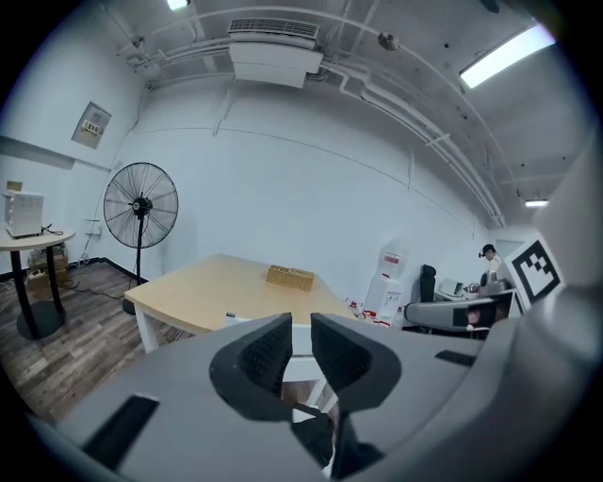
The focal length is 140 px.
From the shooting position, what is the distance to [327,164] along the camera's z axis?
64.04 inches

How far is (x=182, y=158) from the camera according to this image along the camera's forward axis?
4.484 ft

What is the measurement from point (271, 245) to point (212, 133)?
1.681 metres

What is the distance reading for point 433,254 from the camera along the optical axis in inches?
76.90

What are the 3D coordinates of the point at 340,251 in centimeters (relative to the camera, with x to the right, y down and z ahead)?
(45.8, 12.6, 169.6)

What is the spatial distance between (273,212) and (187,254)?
3.835ft

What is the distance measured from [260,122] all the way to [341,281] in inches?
90.46

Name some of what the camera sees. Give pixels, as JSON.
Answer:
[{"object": "bag", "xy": [316, 439]}]

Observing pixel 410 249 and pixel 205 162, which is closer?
pixel 205 162

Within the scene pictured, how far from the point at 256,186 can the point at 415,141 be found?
278.8cm

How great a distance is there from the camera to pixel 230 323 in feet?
1.087

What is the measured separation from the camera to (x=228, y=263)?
1135mm

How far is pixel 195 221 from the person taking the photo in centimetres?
144.6

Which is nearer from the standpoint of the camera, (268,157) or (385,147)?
(268,157)

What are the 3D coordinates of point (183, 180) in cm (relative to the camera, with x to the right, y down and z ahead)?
(-148.6, -76.4, 139.1)

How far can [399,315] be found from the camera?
66.63 inches

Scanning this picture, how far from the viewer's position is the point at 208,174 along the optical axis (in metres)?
1.440
